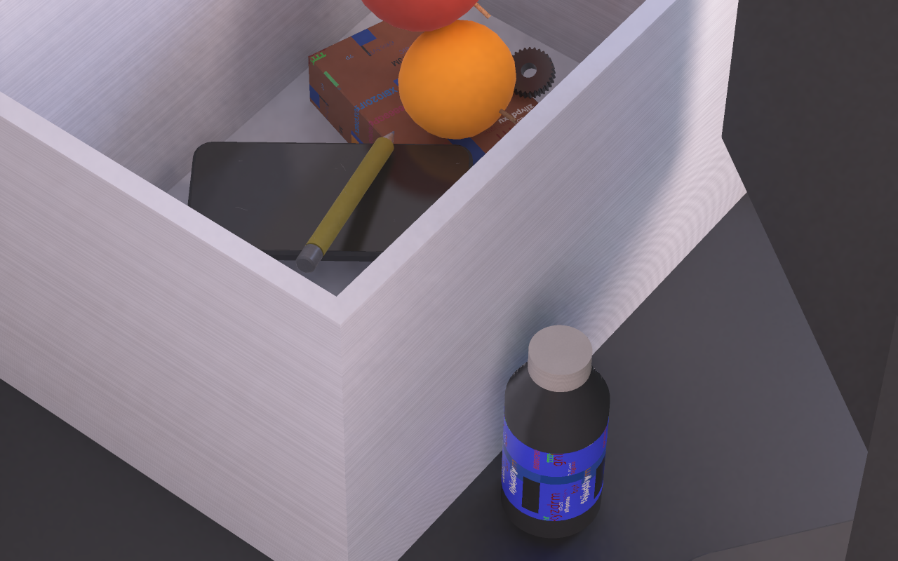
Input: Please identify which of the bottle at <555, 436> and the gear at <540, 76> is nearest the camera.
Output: The bottle
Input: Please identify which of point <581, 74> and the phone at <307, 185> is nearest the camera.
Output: Point <581, 74>
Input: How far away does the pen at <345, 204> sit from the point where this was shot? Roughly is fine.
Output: 5 feet
